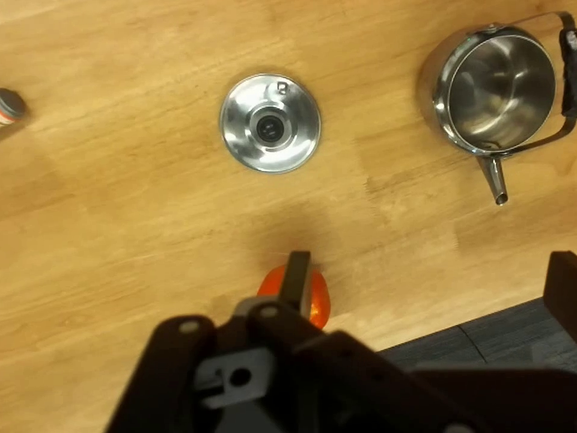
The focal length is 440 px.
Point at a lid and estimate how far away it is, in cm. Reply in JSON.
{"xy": [270, 113], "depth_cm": 40.9}
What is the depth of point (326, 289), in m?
0.458
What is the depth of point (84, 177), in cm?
42.9
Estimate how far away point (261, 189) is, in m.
0.458
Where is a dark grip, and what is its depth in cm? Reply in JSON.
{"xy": [569, 33], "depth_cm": 36.8}
